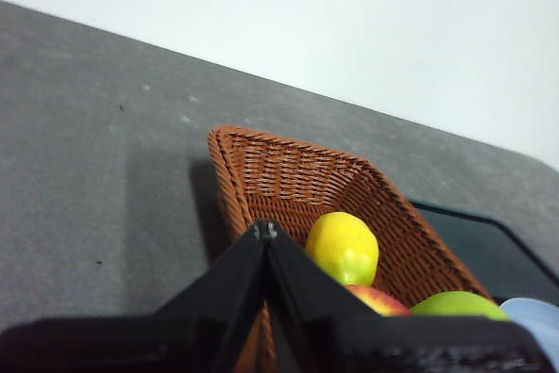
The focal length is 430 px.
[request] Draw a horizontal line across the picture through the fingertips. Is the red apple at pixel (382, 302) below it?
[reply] yes
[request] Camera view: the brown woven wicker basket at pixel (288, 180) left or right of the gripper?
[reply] right
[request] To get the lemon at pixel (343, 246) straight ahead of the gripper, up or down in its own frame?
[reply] down
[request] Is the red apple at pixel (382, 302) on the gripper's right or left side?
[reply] right
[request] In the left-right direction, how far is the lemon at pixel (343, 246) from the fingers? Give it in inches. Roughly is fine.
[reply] right 2
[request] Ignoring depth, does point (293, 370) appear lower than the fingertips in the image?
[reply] yes
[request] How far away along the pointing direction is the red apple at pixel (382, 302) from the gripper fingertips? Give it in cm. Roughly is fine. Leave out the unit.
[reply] 8
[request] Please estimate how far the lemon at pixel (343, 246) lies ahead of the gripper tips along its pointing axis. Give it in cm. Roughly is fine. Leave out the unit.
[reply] 15
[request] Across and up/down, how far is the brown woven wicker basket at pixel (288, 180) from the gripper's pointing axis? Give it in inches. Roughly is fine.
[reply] right 1, down 4
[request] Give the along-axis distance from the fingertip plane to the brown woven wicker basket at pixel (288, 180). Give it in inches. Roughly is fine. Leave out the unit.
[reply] 11
